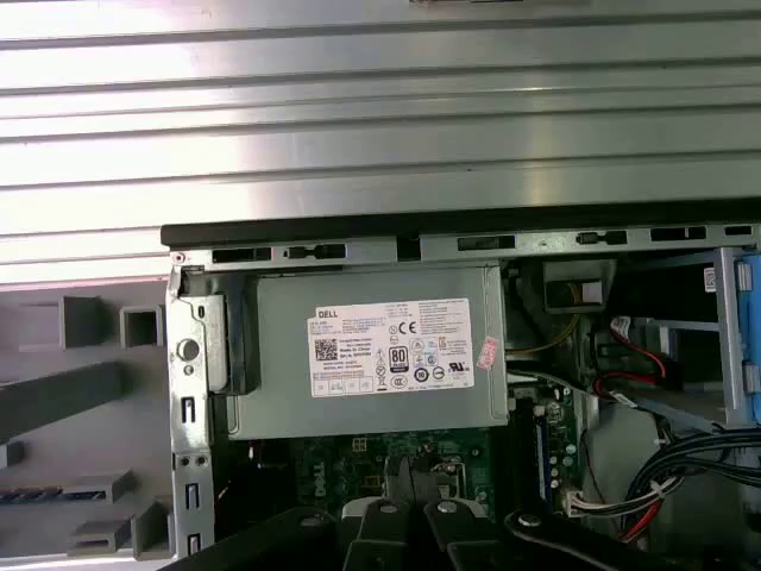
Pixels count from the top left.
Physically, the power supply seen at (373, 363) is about 11.5 centimeters in length.
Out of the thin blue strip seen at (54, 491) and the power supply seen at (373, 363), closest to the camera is the power supply.
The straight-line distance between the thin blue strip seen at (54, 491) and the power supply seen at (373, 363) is 30.2 centimeters.
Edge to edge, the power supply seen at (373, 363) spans 7.7 centimeters.
